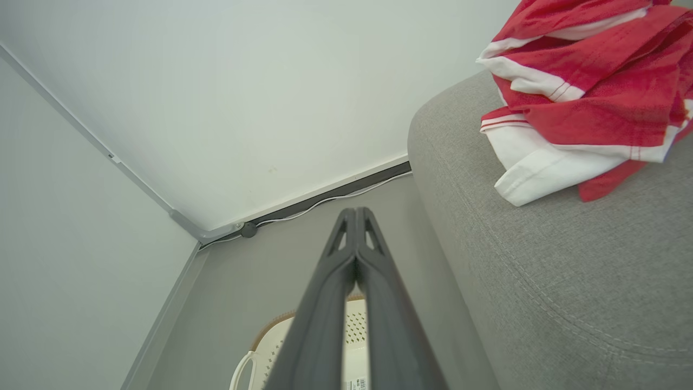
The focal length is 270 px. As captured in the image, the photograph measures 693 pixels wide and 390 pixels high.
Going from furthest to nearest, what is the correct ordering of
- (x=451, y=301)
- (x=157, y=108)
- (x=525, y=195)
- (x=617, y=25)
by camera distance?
1. (x=157, y=108)
2. (x=451, y=301)
3. (x=525, y=195)
4. (x=617, y=25)

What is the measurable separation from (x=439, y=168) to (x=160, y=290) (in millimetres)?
940

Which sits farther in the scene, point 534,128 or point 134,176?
point 134,176

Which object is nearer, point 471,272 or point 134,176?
point 471,272

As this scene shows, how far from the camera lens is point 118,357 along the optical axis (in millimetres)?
679

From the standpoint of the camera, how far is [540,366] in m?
0.20

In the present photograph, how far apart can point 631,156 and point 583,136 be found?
3.1 cm

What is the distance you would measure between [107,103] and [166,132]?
6.68 inches

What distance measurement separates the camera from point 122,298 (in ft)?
2.42

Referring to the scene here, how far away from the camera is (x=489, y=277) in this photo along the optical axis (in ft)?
0.82

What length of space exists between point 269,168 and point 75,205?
53.6cm

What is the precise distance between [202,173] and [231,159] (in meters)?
0.12

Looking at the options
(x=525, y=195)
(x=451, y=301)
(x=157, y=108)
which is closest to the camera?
(x=525, y=195)

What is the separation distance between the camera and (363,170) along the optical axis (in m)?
0.91

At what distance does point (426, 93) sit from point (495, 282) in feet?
2.07

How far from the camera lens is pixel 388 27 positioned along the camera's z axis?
645 mm

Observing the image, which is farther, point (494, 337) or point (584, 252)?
point (494, 337)

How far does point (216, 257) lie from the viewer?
1043mm

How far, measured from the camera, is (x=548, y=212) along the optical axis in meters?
0.22

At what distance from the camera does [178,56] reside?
2.230 ft

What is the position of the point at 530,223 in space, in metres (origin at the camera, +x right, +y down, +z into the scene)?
(0.161, 0.027, 0.229)

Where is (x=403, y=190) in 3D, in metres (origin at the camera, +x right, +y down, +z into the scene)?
(0.183, -0.007, 0.845)

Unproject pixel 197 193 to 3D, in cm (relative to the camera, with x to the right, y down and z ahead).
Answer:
(-53.6, 0.0, 95.4)
